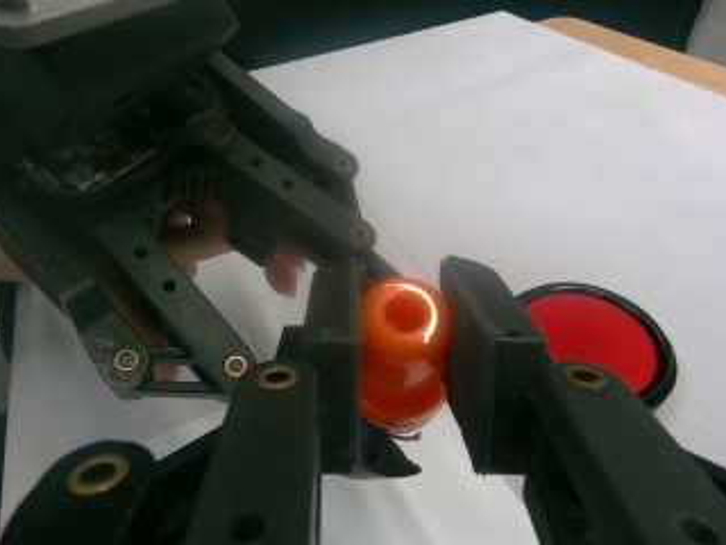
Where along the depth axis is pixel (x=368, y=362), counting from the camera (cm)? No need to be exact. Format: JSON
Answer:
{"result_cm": 9}
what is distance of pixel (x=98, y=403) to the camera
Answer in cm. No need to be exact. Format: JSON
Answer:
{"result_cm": 21}
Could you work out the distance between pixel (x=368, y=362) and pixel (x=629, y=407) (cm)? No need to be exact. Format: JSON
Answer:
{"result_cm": 4}
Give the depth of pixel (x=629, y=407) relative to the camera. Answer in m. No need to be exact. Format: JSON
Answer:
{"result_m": 0.06}
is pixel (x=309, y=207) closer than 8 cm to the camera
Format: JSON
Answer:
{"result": false}
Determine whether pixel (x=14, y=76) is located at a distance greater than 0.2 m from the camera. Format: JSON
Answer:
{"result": false}
